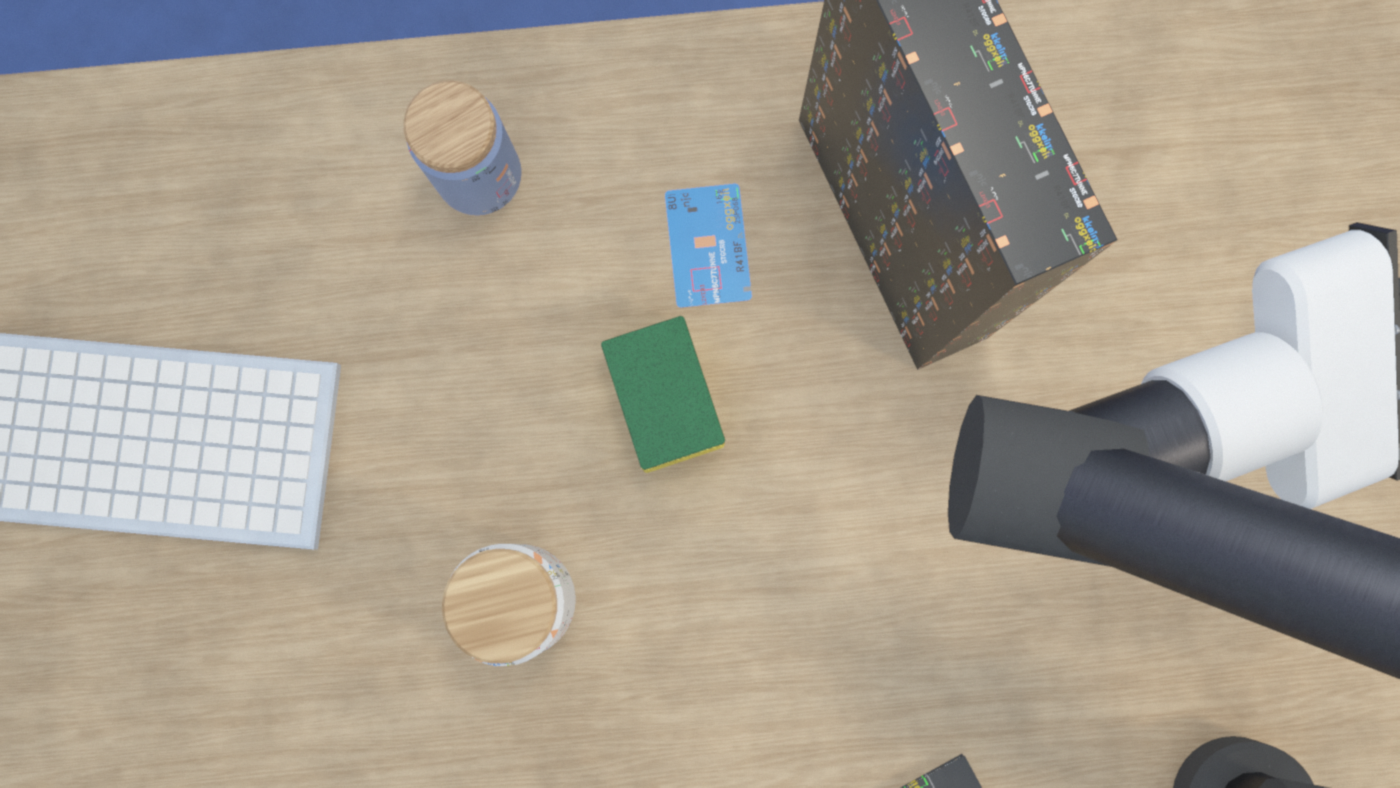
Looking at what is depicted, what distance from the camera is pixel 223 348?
896 mm

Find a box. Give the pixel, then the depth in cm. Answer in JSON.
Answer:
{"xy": [946, 166], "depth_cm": 63.1}

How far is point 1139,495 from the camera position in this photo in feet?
1.718

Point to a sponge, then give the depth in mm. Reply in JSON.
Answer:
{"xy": [663, 394], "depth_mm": 852}

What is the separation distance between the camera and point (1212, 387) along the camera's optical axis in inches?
22.32

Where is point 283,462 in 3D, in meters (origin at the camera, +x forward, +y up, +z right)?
(0.872, -0.047, -0.288)

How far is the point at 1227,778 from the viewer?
2.699ft

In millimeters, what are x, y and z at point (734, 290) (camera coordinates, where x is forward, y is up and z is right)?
(899, 74, 25)

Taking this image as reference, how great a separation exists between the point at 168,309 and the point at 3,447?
144 mm

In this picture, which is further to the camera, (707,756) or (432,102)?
(707,756)

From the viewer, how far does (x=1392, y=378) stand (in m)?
0.599

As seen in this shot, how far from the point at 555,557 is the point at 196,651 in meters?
0.257

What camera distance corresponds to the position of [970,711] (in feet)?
2.831

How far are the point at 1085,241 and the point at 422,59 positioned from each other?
0.528 metres

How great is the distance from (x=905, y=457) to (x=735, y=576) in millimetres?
145

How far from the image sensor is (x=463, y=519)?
0.881 meters

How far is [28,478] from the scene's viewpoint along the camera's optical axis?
869 millimetres

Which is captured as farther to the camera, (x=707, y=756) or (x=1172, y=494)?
(x=707, y=756)
